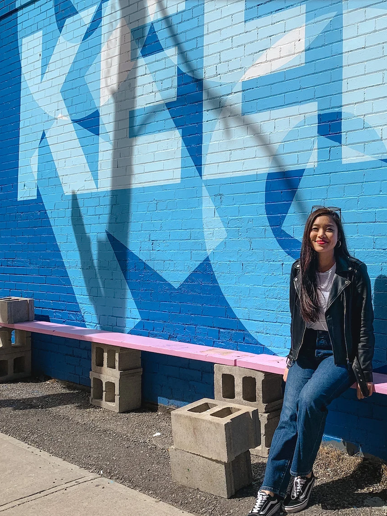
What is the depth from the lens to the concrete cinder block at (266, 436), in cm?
427.0
